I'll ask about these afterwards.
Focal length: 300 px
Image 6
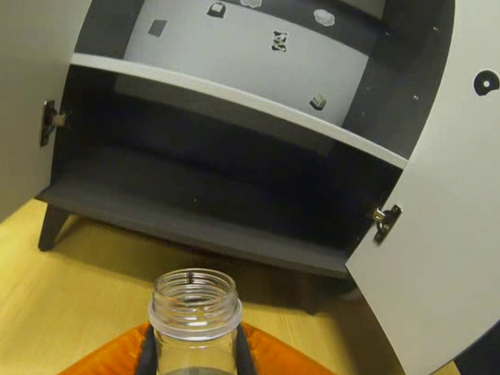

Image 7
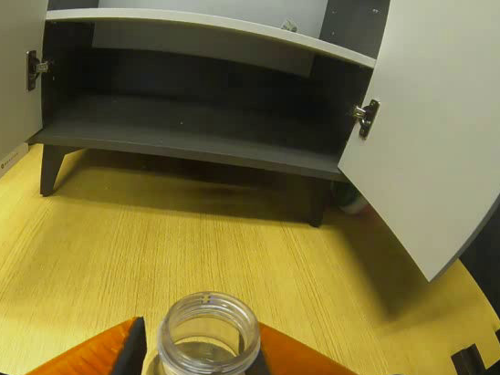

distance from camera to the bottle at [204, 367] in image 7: 10 cm.
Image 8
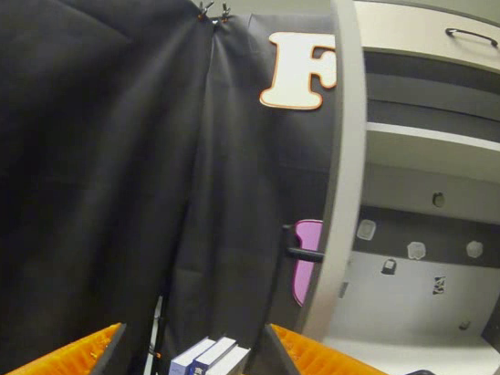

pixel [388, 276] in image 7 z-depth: 41 cm.
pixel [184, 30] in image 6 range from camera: 49 cm.
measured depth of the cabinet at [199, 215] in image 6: 37 cm.
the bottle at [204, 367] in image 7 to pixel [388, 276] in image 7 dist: 41 cm.
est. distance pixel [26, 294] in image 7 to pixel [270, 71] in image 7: 59 cm.
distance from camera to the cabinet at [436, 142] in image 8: 42 cm.
